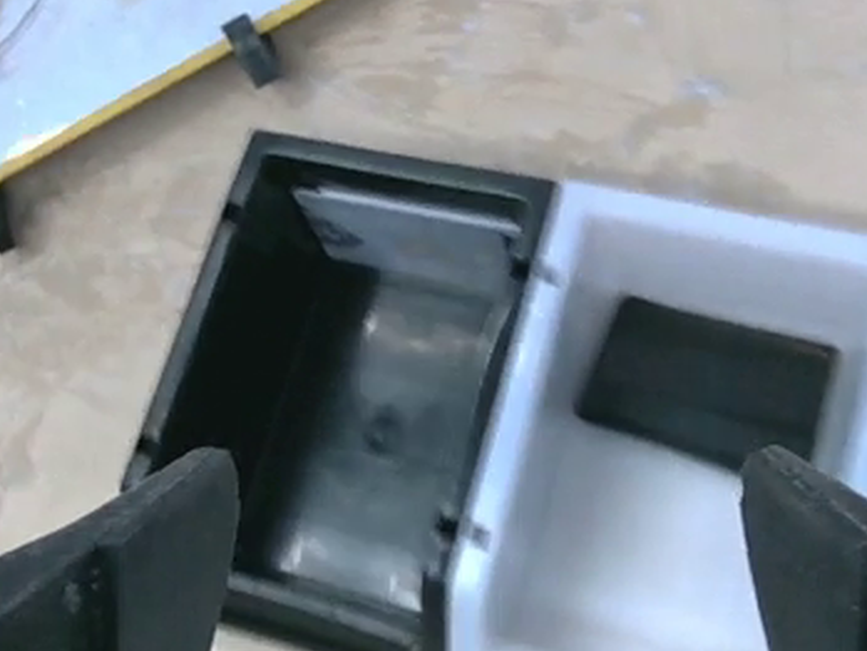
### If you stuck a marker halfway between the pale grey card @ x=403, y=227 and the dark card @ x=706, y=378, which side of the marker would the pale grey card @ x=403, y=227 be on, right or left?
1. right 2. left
2. left

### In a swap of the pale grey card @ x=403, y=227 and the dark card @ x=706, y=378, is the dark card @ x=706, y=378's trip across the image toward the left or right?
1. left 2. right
1. left

